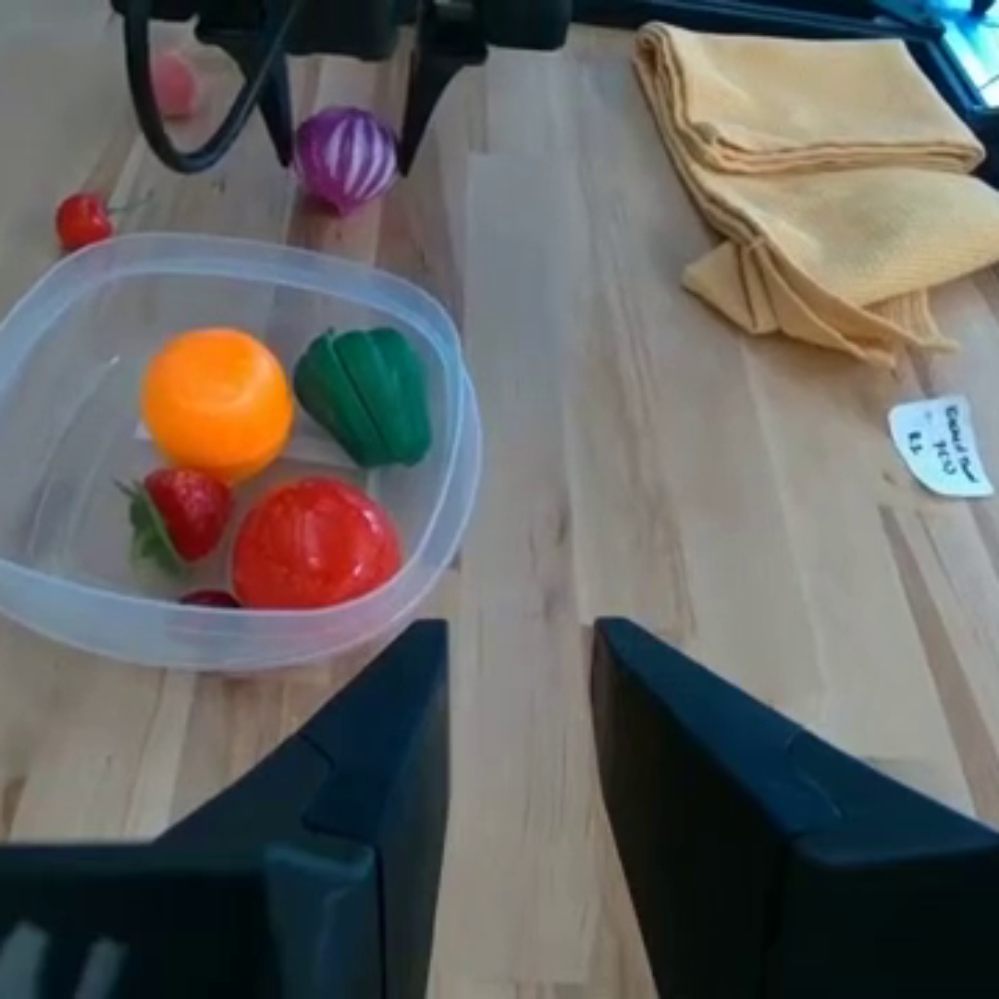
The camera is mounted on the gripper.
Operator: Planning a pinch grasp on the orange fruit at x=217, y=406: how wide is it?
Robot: In reality, the orange fruit at x=217, y=406 is 51 mm wide.
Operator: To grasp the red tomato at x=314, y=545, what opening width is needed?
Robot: Width-wise, the red tomato at x=314, y=545 comes in at 52 mm.
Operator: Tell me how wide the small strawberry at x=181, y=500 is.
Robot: The physical width of the small strawberry at x=181, y=500 comes out to 33 mm.
